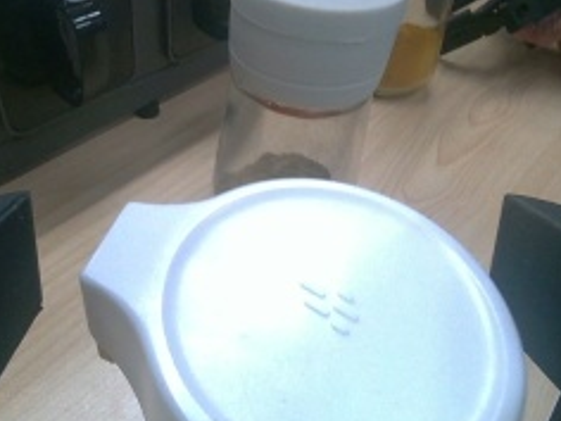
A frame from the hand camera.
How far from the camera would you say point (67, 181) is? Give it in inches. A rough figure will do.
Point (67, 181) sits about 9 inches away.
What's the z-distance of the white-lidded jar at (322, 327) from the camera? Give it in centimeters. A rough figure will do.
It's roughly 6 centimeters from the lens.
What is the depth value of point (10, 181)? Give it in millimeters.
Depth: 228 millimeters.
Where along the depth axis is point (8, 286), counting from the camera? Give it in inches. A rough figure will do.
About 3 inches from the camera.
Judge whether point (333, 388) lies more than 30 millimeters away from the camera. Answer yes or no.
yes
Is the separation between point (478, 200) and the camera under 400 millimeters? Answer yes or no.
yes
